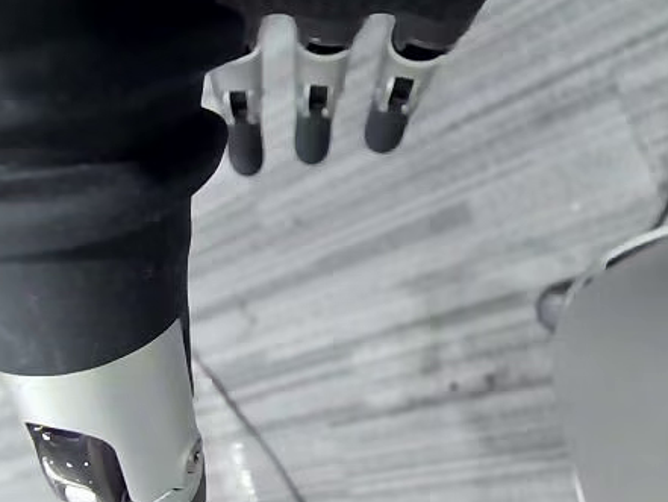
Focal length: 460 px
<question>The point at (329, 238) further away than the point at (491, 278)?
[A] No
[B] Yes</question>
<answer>B</answer>
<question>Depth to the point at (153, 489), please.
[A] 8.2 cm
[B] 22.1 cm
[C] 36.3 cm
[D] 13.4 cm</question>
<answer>A</answer>
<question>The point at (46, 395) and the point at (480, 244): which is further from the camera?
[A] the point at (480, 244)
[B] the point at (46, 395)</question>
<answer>A</answer>
